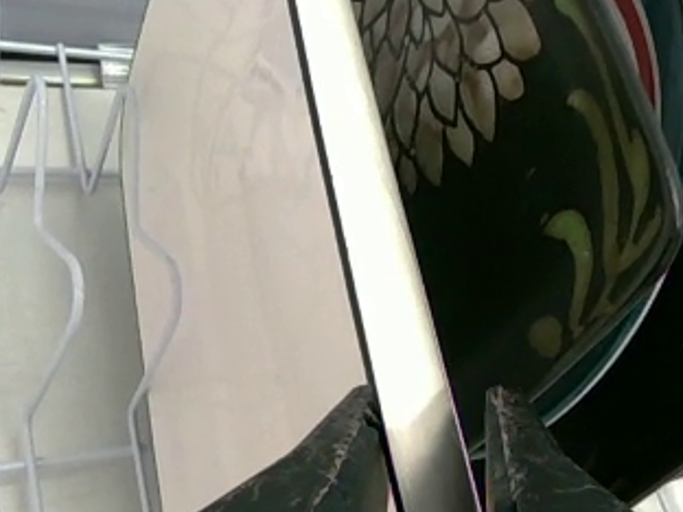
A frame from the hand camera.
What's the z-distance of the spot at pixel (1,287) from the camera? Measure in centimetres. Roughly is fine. 31 centimeters.
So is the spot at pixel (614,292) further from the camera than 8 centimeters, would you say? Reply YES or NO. YES.
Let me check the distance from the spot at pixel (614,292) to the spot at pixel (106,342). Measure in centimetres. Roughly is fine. 20 centimeters.
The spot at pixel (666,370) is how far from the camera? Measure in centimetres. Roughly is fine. 23 centimeters.
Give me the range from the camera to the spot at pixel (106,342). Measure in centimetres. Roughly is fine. 31 centimeters.
